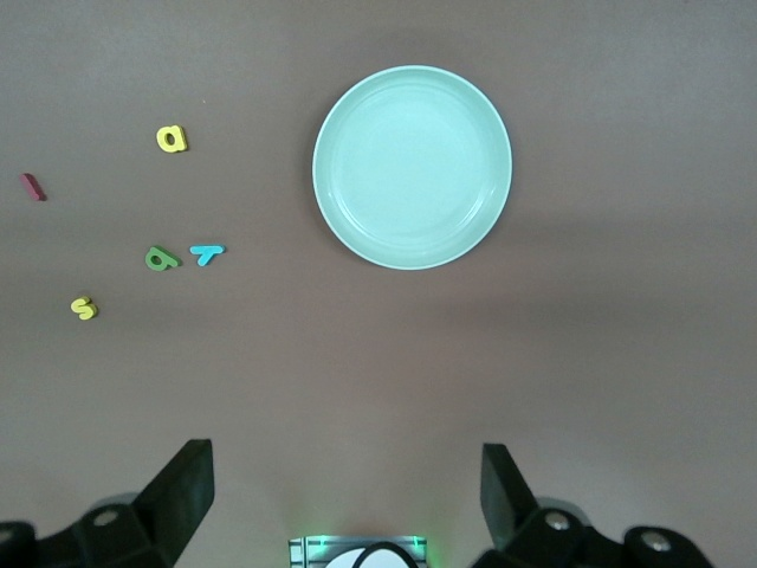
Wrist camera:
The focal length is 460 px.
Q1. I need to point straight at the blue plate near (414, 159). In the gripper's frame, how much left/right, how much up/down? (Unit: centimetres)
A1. right: 4.8 and up: 15.3

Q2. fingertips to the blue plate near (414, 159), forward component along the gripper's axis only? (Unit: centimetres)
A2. 32.6

